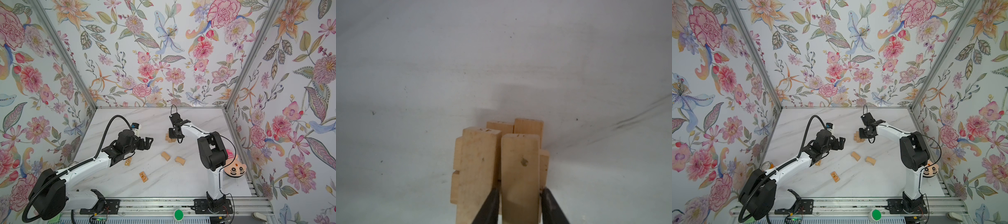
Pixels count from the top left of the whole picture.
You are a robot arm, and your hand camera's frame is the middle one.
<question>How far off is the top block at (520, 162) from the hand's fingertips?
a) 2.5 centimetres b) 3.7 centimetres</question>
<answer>a) 2.5 centimetres</answer>
